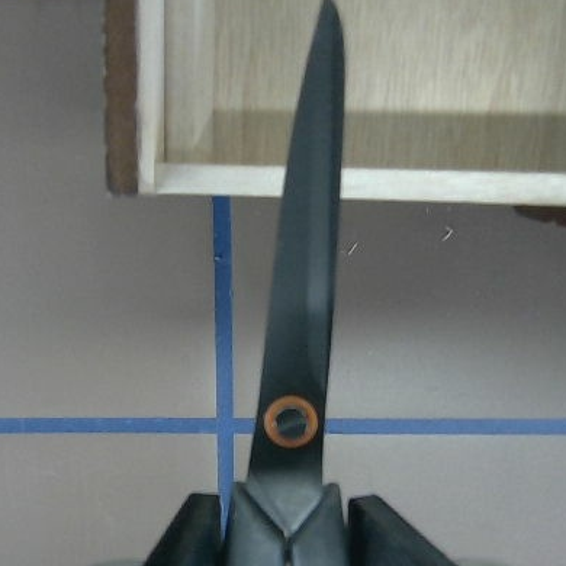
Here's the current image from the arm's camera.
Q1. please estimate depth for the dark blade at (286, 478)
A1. It's about 13.7 cm away.

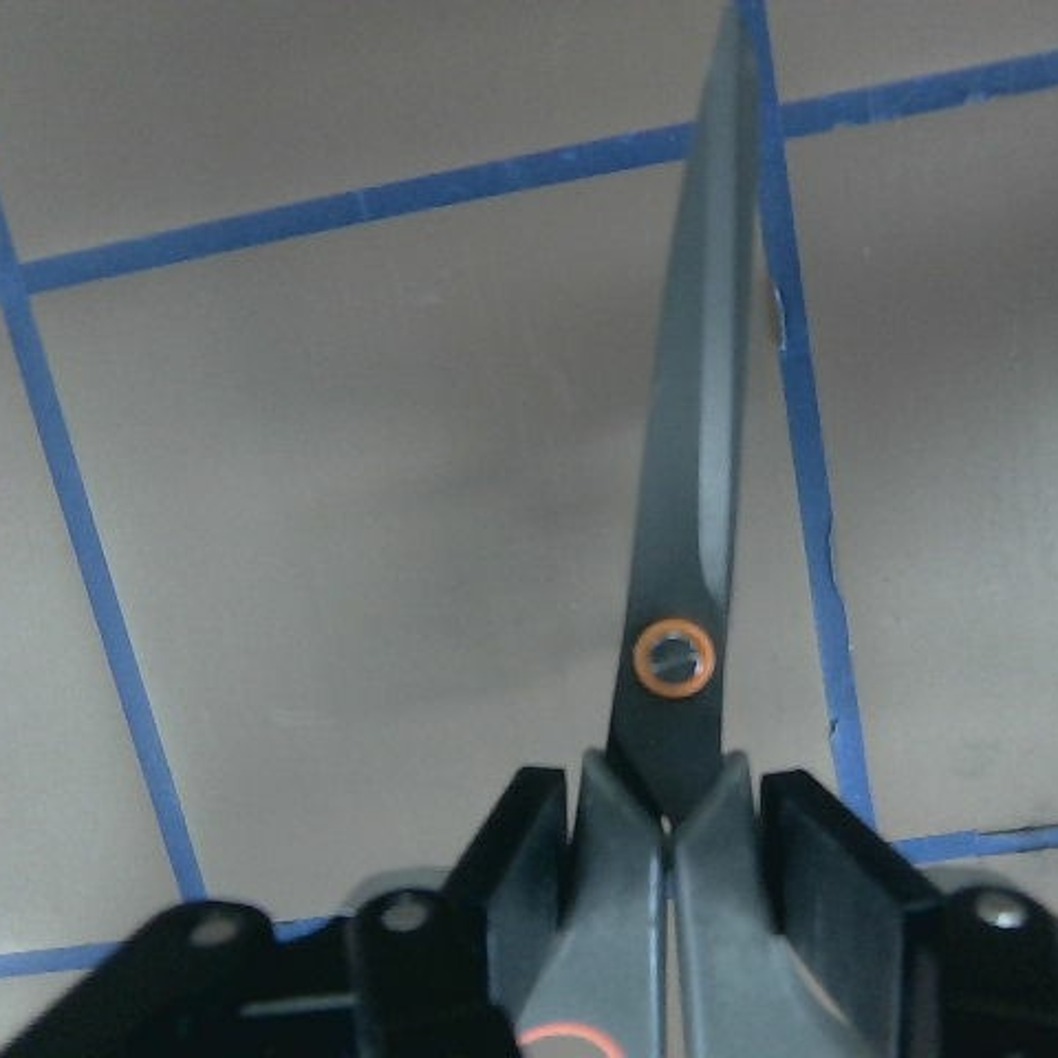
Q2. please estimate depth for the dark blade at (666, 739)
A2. It's about 13.8 cm away.

